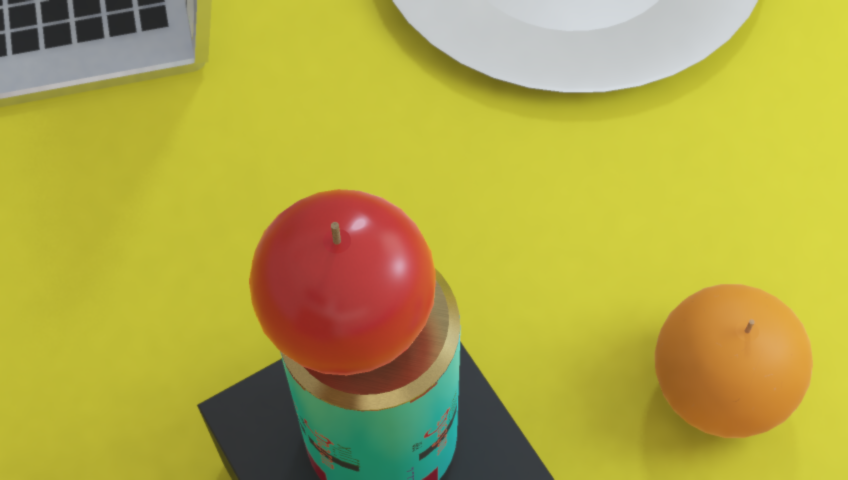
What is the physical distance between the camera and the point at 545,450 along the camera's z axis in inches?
25.85

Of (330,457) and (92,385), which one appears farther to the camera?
(92,385)

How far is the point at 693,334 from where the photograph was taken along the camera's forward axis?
61.7cm

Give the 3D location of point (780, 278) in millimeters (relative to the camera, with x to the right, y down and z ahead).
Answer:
(192, 21, 701)

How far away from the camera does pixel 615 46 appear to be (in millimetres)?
763

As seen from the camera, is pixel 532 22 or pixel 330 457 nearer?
pixel 330 457

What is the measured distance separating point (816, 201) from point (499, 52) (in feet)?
0.650

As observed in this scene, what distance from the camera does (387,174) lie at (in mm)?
735

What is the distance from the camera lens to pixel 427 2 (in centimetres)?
77.7

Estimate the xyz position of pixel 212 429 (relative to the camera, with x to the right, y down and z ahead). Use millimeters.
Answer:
(-93, 84, 575)

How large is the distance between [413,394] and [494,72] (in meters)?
0.334

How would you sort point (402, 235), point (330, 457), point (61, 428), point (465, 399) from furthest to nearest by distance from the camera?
point (61, 428), point (465, 399), point (330, 457), point (402, 235)

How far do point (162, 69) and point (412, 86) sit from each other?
0.479 ft

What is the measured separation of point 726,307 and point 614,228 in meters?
0.112

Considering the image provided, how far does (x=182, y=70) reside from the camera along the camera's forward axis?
2.508 ft

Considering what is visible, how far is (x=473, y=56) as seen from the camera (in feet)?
2.481

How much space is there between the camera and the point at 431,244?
71.3 cm

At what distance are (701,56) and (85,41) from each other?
1.181 feet

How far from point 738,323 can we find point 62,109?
404 millimetres

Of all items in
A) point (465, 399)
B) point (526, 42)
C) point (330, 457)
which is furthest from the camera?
point (526, 42)

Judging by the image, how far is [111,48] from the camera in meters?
0.764

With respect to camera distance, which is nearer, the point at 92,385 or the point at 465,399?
the point at 465,399

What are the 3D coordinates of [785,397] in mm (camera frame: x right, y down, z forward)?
(170, 74, 611)
